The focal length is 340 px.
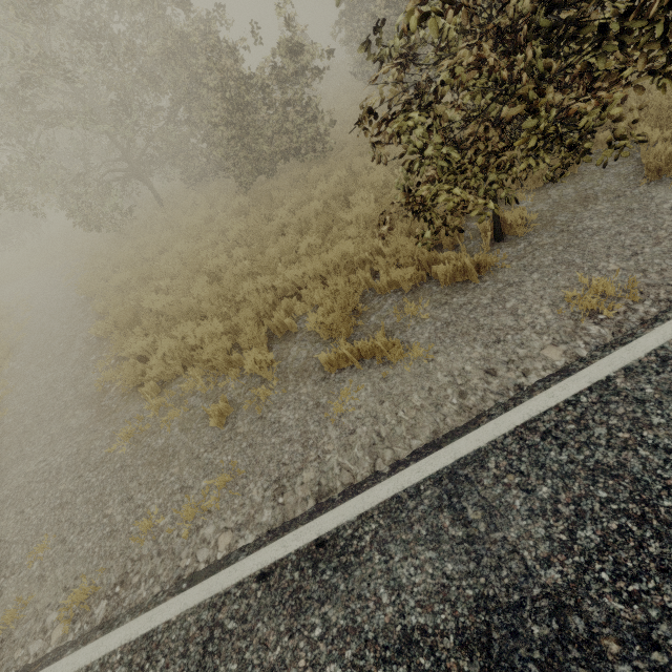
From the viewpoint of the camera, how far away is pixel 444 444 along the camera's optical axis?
10.5 ft

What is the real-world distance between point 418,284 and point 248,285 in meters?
3.48

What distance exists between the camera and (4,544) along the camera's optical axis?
15.7 feet

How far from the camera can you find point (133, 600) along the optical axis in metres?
3.42

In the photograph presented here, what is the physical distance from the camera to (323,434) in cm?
398

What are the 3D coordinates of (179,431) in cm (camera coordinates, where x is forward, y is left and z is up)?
(502, 235, -142)

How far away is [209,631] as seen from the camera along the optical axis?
2824mm

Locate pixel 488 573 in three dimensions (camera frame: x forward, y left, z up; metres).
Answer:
(2.36, -1.07, -1.67)

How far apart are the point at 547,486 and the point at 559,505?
5.7 inches

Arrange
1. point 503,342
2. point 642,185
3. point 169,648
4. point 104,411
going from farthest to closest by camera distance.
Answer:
point 104,411, point 642,185, point 503,342, point 169,648

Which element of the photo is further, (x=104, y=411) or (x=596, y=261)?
(x=104, y=411)

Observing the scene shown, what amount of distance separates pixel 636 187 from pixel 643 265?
1.81 meters

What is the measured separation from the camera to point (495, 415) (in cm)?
322

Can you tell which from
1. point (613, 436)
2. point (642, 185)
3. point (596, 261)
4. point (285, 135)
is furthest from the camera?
point (285, 135)

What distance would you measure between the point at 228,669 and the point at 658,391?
4.08m

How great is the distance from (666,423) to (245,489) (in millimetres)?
3963

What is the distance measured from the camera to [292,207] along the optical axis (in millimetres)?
9742

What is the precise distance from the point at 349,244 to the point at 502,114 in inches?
138

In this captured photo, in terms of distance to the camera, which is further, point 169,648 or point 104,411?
point 104,411

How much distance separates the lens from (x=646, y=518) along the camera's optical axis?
225 cm

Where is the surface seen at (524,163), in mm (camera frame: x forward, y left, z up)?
(3350, -1879, 1722)

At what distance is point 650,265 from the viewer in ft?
12.7

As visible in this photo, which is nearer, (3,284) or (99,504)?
(99,504)
